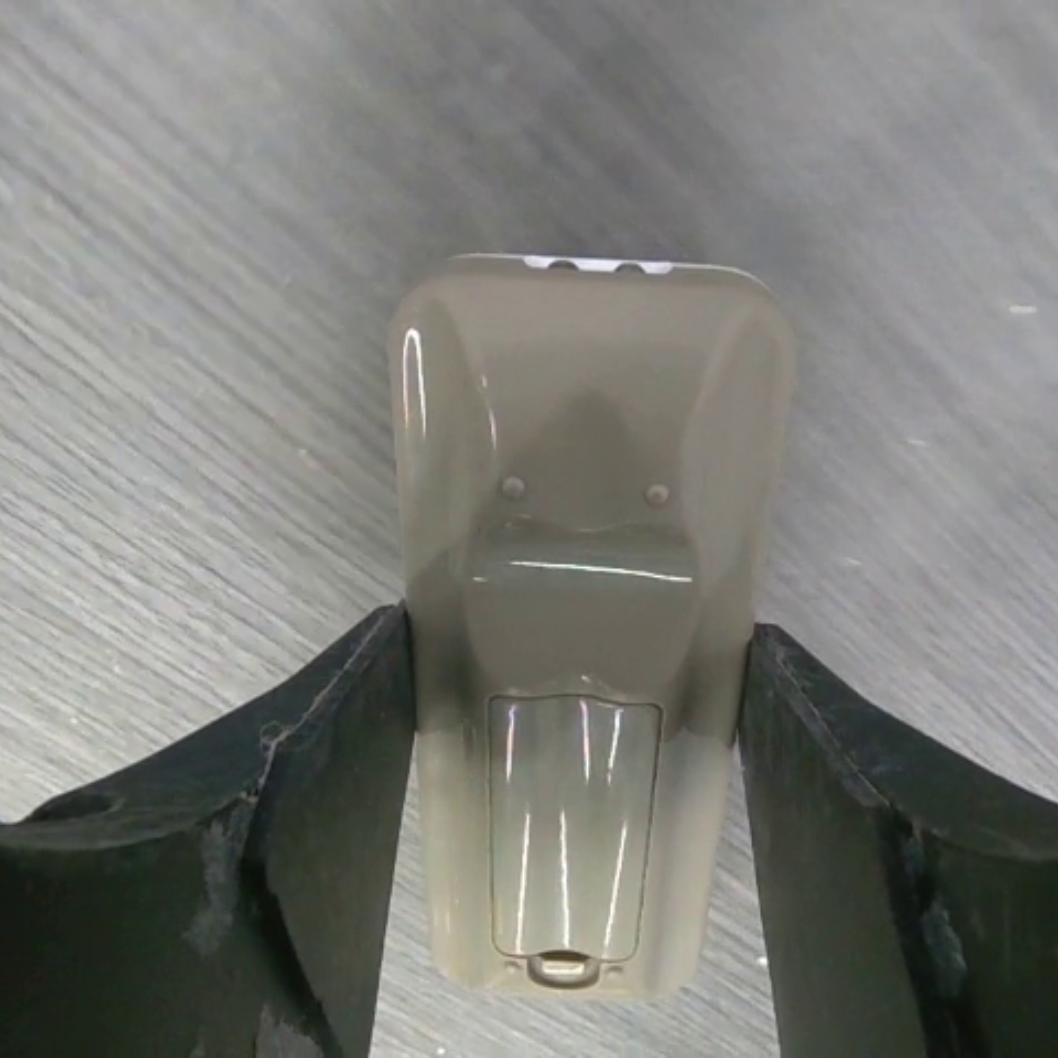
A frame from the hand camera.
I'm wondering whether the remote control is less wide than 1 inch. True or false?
False.
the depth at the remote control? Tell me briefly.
The depth is 4.9 inches.
